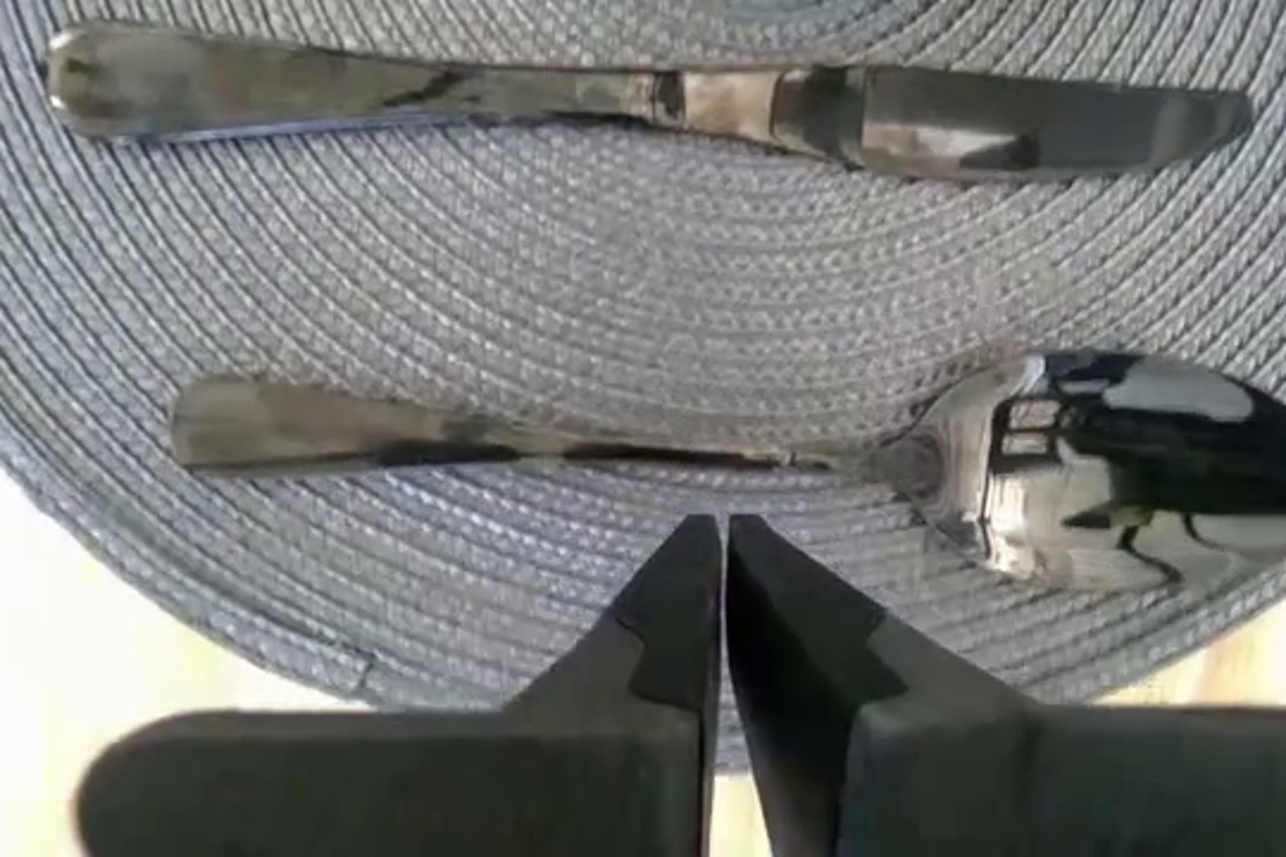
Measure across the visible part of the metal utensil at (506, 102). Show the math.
Physical size ~ 21.8 cm
Edges: (48, 77), (1222, 143)
Size in pixels = sqrt((1222 - 48)**2 + (143 - 77)**2) = 1176 px
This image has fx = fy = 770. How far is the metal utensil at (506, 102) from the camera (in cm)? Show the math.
Depth = focal length * physical size / size in pixels = 770 * 21.8 / 1176 = 14.3 cm
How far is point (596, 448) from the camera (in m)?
0.142
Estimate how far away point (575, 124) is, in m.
0.141
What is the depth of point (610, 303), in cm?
14.3
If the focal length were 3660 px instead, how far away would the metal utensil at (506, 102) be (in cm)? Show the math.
Depth = focal length * physical size / size in pixels = 3660 * 21.8 / 1176 = 67.8 cm
